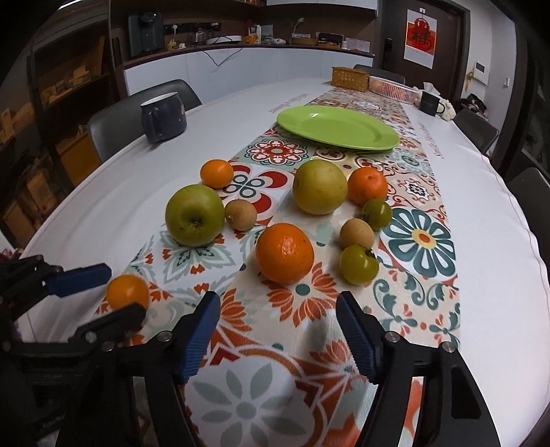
**Question:** Find the distance between the black mug at (163, 113) and the camera. Use a full sentence.
**Answer:** The black mug at (163, 113) is at a depth of 0.294 meters.

**Question:** the larger orange at (285, 255) broader than 0.07 meters
**Answer:** No.

**Question:** What distance is the larger orange at (285, 255) from the camera at? Use a full sentence.
**Answer:** Seen from the camera, the larger orange at (285, 255) lies at a depth of 0.129 meters.

